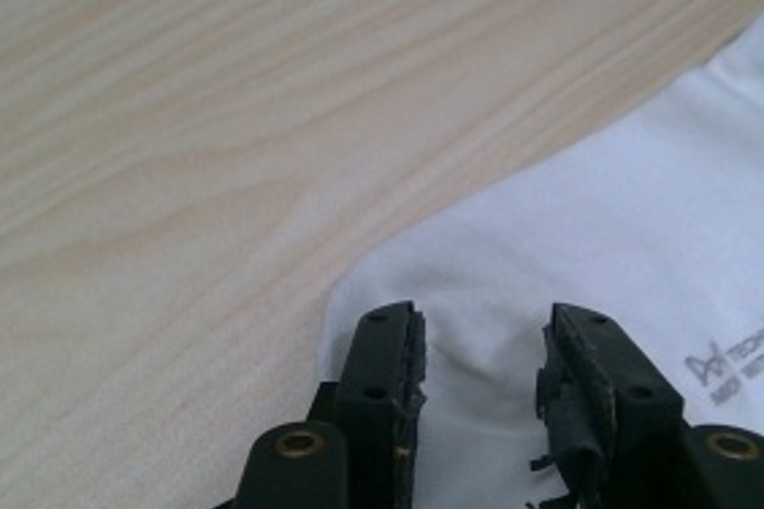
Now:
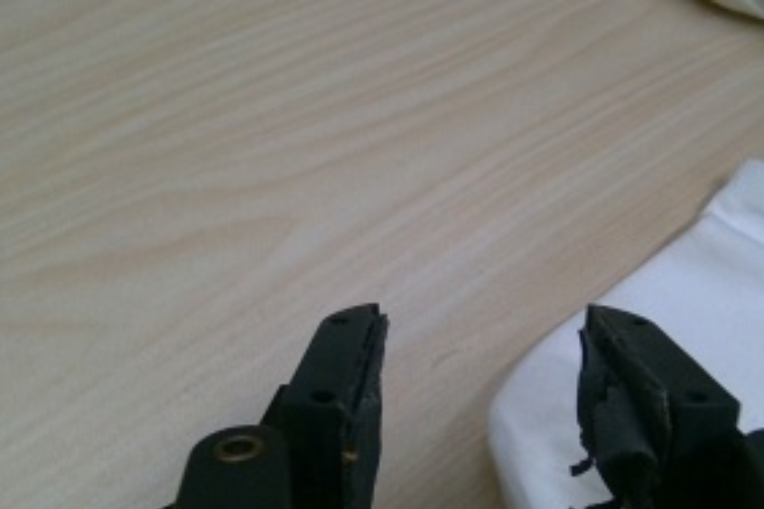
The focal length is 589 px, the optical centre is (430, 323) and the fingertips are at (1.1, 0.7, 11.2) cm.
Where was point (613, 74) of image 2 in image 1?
out of view
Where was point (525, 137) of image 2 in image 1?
[581, 55]
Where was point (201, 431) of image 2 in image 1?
[205, 458]
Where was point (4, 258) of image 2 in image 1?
out of view
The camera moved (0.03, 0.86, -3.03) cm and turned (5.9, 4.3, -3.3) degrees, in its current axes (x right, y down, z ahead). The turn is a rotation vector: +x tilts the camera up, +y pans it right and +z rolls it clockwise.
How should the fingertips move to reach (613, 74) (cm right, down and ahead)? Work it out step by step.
Same point in image 1: out of view, so can't triangulate
Depth ≈ 22.2 cm
Right of the camera ≈ 7.0 cm
Down from the camera ≈ -9.5 cm
From the fingertips = (right, down, depth) − fingertips = (7.0, -9.5, 22.2) − (1.1, 0.7, 11.2) = (5.9, -10.2, 11.0) cm
Is that point where the fingertips would close? no
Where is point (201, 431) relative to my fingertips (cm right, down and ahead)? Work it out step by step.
Same point in image 1: (205, 458)
Lens distortion: small
With the camera's turn undone = (205, 458) rotated by (-5.9, -4.3, 3.3) degrees = (135, 514)
Parallax in y = 514 − 431 = 83 px
Pixels from centre = 514 − 323 = 191 px
Depth = (focal length × move down − pixels from centre × move ahead) / parallax = (589 × 0.86 − 191 × (-3.03)) / 83 = (506.54 − (-578.73)) / 83 = 1085.27 / 83 = 13.1 cm
Right of the camera = (x − centre x) × depth / focal length = (201 − 430) × 13.1 / 589 = -5.1 cm
Down from the camera = (y − centre y) × depth / focal length = (431 − 323) × 13.1 / 589 = 2.4 cm
From the fingertips = (right, down, depth) − fingertips = (-5.1, 2.4, 13.1) − (1.1, 0.7, 11.2) = (-6.2, 1.7, 1.9) cm
Is that point where the fingertips would close? no
